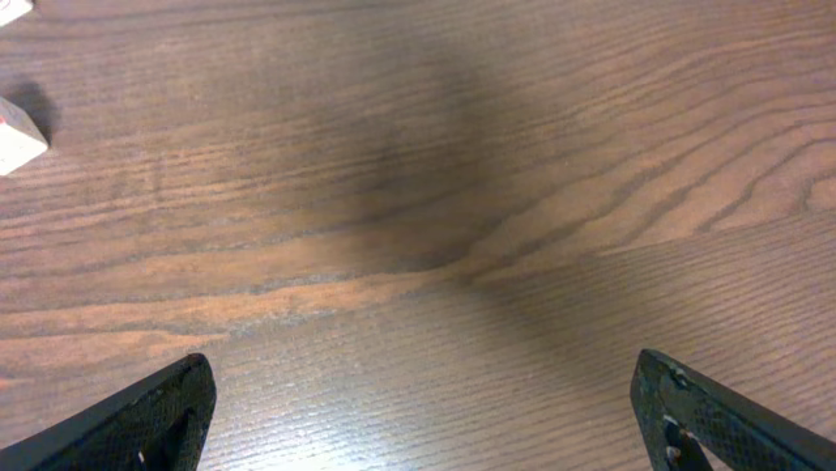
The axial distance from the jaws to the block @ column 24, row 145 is 15.6 cm.
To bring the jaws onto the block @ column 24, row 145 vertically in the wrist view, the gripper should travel 1.9 cm up.
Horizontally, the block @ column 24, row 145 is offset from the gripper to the left.
